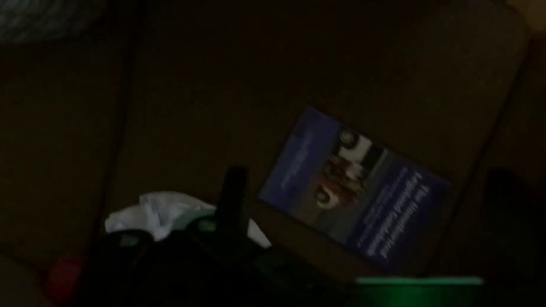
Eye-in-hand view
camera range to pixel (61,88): 70cm.
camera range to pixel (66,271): 74cm.
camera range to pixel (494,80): 58cm.
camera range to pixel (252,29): 62cm.
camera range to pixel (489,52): 57cm.
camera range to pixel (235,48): 63cm.
